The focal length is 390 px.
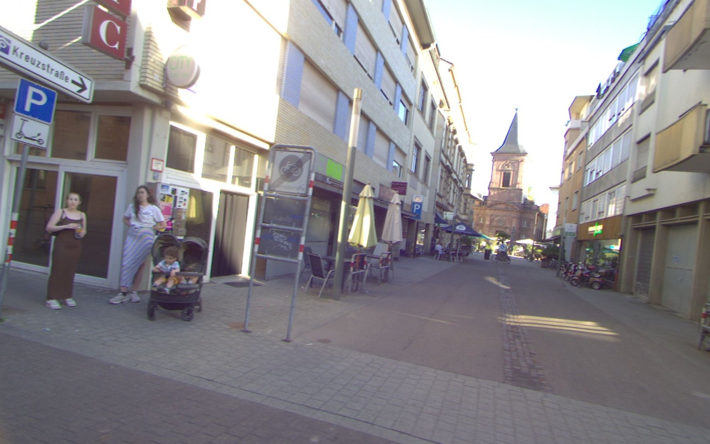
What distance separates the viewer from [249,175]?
999cm

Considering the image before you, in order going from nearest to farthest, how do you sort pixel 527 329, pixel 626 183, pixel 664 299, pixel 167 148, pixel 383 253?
pixel 167 148, pixel 527 329, pixel 383 253, pixel 664 299, pixel 626 183

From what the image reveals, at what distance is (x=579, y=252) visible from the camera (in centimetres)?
3025

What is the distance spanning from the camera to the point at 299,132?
10.7m

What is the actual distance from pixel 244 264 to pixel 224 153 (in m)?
19.1

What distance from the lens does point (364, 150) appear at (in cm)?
1612

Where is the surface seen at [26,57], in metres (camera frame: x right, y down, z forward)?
(-3.87, -1.86, 4.82)

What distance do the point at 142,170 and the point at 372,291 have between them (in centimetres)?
608

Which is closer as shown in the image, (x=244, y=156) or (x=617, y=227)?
(x=244, y=156)

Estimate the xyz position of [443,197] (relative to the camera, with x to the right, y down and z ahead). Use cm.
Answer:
(848, -226, 3766)

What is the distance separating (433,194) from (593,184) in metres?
11.3

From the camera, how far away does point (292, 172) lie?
18.2ft

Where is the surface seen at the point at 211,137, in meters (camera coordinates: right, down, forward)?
(-2.95, -1.67, 8.28)

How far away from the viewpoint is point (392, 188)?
773 inches

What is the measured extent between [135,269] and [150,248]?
0.37 m

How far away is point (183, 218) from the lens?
7092mm

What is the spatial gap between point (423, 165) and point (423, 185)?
4.73 feet

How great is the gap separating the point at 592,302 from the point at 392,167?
10.5 m

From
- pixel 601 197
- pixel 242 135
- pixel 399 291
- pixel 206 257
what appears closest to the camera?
pixel 206 257

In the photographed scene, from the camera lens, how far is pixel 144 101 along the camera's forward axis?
21.3ft

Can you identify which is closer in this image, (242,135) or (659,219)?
(242,135)

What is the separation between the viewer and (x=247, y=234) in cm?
988

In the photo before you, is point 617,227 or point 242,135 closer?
point 242,135
